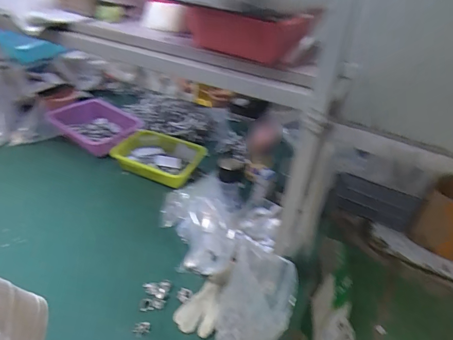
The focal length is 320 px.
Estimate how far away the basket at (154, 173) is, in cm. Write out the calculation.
Edge pixels: (113, 146), (192, 172)
Physical size ≈ 28.1 cm
Apparent size = √((192 − 113)² + (172 − 146)²) = 83 px
Depth = focal length × physical size ÷ apparent size = 320 × 28.1 ÷ 83 = 108.3 cm
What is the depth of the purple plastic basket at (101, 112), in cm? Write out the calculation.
Edge pixels: (47, 114), (141, 126)
Physical size ≈ 35.8 cm
Apparent size = √((141 − 47)² + (126 − 114)²) = 95 px
Depth = focal length × physical size ÷ apparent size = 320 × 35.8 ÷ 95 = 120.6 cm
